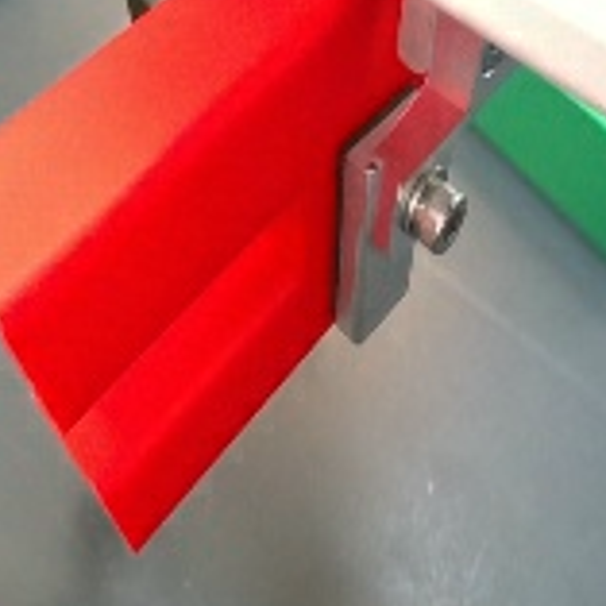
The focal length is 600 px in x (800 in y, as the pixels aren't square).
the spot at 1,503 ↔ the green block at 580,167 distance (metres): 0.30
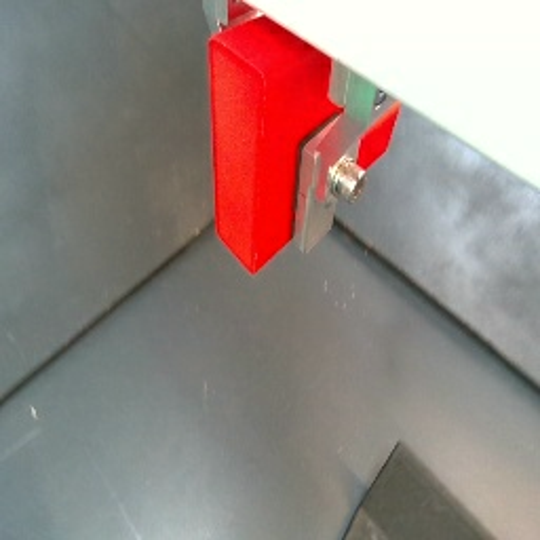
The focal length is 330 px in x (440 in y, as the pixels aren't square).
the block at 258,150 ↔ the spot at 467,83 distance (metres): 0.06
